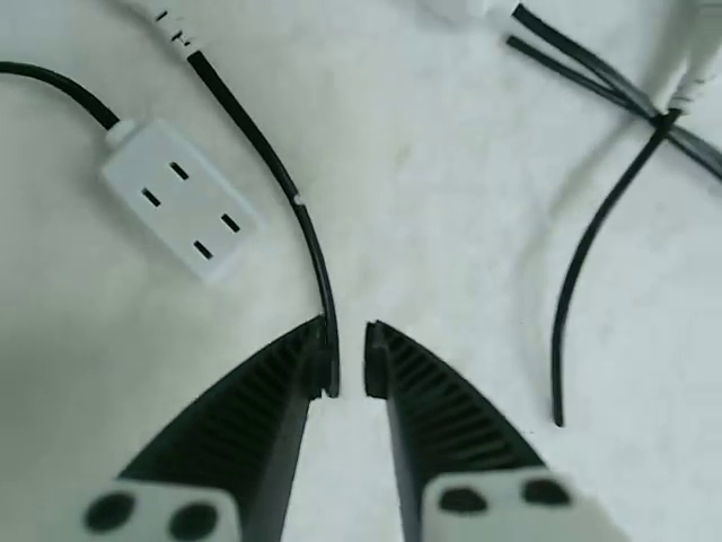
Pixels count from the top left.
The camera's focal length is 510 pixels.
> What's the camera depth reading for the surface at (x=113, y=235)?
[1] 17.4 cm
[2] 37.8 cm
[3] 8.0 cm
1
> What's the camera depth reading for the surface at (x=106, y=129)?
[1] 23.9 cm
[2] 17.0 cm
2
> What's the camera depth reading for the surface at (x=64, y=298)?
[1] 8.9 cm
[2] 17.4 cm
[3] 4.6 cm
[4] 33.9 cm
2
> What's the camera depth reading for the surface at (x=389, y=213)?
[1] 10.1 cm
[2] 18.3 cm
2
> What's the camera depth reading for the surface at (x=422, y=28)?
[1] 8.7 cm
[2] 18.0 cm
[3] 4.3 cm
2
